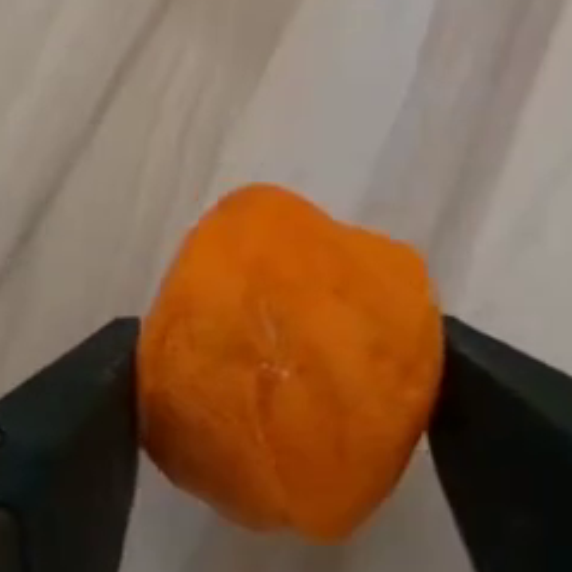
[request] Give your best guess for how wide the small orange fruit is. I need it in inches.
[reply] 1.3
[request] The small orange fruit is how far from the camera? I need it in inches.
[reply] 3.3
